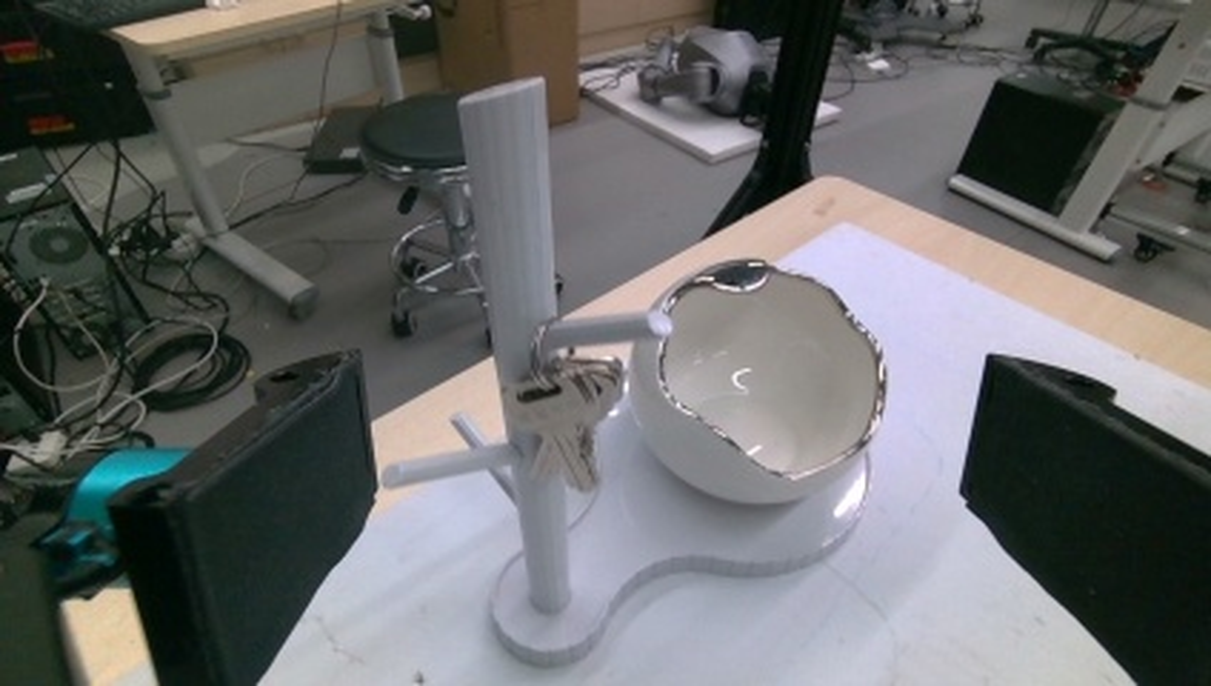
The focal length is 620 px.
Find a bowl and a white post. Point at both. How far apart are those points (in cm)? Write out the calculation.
Bowl: at (758, 387), depth ≈ 37.6 cm
White post: at (501, 112), depth ≈ 13.4 cm
Gap across the image ≈ 13.8 cm
Depth gap = 37.6 − 13.4 = 24.2 cm
Total distance = √(gap across the image² + depth gap²) = √(13.8² + 24.2²) = 27.9 cm
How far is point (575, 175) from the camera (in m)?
2.010
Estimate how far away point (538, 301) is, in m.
0.170
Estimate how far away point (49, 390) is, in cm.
119.6
